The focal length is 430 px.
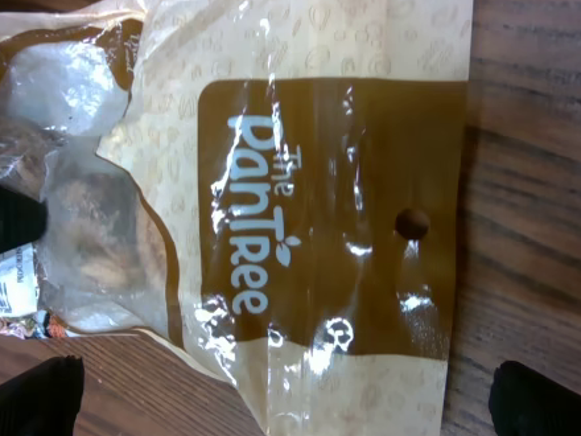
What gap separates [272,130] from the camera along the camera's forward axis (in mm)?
119

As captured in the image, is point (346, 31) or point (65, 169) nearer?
point (346, 31)

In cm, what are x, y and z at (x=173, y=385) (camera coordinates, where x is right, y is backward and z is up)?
(-4.9, -17.9, -7.1)

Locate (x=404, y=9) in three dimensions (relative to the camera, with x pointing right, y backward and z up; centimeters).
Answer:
(3.0, -11.4, 5.5)

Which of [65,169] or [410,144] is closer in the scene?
[410,144]

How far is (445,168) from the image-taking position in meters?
0.12

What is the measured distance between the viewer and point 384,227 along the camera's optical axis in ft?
0.39

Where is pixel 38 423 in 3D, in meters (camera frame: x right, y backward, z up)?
(-0.047, -0.079, -0.039)

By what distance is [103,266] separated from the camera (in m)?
0.15

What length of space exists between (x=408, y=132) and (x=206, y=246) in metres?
0.07

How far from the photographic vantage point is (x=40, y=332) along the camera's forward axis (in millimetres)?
178

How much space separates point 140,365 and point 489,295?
14.5cm

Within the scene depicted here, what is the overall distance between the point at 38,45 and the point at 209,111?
0.08m

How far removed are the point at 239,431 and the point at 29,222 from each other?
114 millimetres

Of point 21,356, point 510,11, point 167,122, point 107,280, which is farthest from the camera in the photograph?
point 21,356

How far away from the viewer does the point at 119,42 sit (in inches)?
5.57

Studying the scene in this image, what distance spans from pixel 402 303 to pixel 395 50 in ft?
0.23

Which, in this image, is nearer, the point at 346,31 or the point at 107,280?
the point at 346,31

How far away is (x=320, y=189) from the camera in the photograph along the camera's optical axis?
4.68 inches

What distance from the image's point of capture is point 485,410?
125 mm

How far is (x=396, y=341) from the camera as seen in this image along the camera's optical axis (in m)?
0.12

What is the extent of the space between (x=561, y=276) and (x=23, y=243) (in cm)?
18.0

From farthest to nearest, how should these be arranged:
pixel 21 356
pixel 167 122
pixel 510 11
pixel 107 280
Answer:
pixel 21 356, pixel 107 280, pixel 167 122, pixel 510 11
